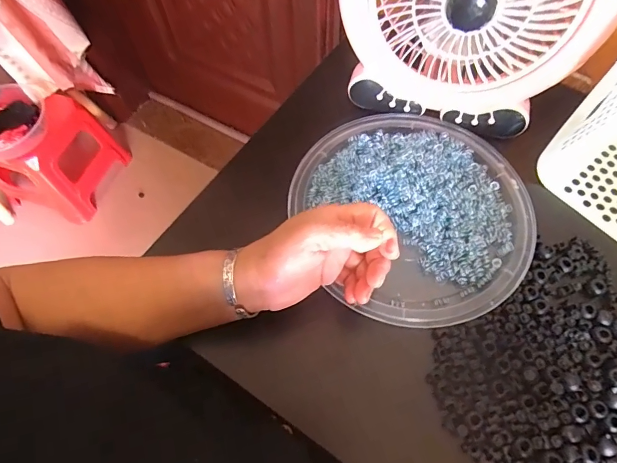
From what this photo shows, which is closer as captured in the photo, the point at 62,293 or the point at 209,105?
the point at 62,293

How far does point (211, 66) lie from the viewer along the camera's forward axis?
1232mm

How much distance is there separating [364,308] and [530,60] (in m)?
0.290

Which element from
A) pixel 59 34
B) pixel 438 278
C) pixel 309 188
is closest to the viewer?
pixel 438 278

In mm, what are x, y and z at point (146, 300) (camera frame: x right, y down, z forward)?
(-125, 53, 306)

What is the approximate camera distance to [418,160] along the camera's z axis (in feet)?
1.362

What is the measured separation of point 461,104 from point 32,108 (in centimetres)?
121.1

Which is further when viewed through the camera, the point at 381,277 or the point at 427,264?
the point at 427,264

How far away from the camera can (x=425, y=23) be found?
1.243 ft

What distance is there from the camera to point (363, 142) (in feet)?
1.417

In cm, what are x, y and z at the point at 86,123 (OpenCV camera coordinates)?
(-70.0, -34.1, 124.6)

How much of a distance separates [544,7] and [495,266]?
23.0 centimetres

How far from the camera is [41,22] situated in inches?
40.26

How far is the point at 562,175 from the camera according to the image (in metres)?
0.423

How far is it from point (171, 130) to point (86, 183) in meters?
0.358

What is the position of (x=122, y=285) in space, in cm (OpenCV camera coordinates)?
(-14.6, 4.2, 31.0)

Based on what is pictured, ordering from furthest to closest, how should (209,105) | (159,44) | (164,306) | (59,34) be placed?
(209,105)
(159,44)
(59,34)
(164,306)

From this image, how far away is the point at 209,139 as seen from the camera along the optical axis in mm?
1405

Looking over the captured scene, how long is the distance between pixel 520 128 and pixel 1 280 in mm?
518

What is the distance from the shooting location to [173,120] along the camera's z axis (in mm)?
1426

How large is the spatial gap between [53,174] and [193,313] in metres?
1.077

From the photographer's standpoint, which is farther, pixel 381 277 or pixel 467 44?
pixel 467 44

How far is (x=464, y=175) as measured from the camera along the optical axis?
416 millimetres
